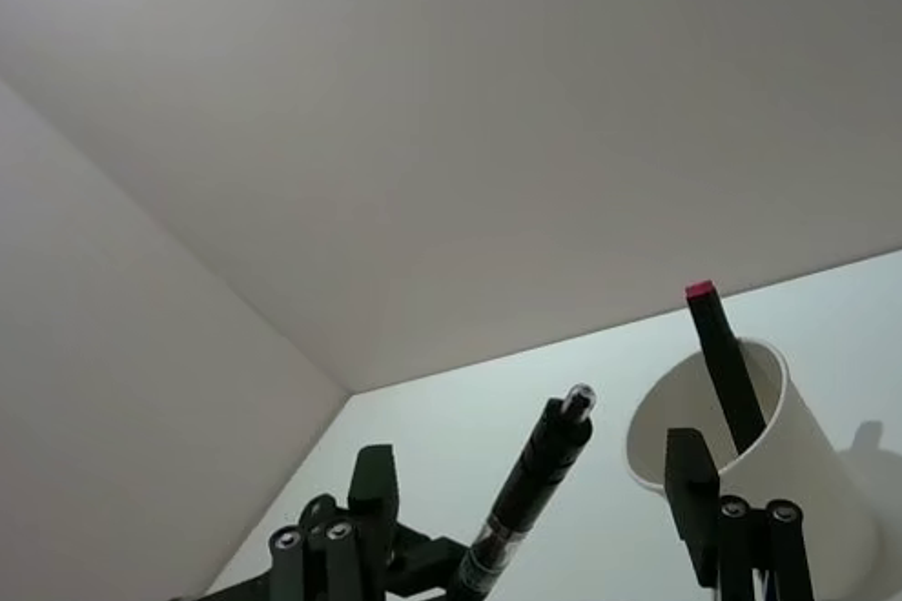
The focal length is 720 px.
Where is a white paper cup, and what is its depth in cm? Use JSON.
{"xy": [791, 463], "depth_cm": 30.4}
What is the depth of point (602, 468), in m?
0.547
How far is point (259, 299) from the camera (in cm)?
98.4
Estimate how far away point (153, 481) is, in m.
0.856
